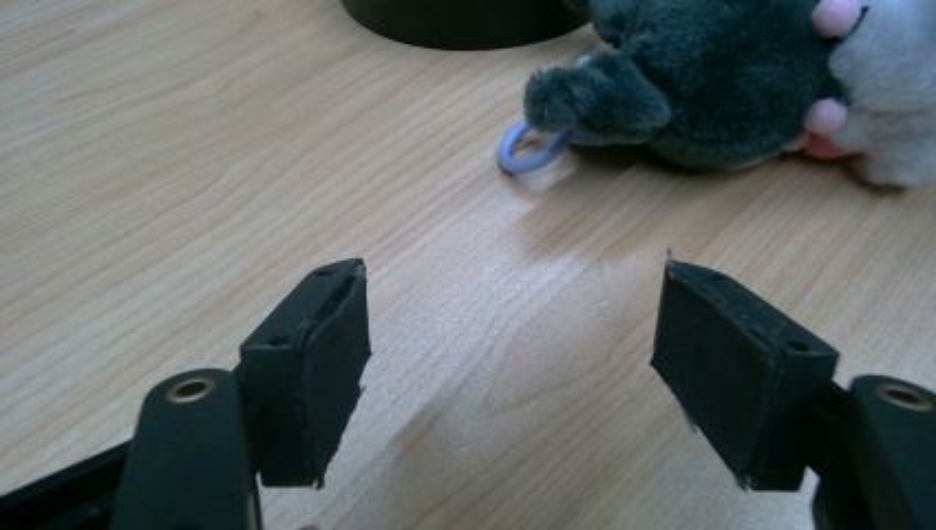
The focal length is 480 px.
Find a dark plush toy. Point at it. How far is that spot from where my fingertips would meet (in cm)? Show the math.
Where the fingertips would meet: at (509, 297), depth ≈ 11.4 cm
Dark plush toy: at (709, 80), depth ≈ 13.0 cm
Forward = object depth − fingertip depth = 13.0 − 11.4 = 1.6 cm
Right of the fingertips ≈ 5.7 cm
Down from the fingertips ≈ -5.8 cm
Distance = √(forward² + right² + down²) = √(1.6² + 5.7² + (-5.8)²) = 8.3 cm
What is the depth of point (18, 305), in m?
0.145
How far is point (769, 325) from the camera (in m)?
0.071
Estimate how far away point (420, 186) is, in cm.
16.4
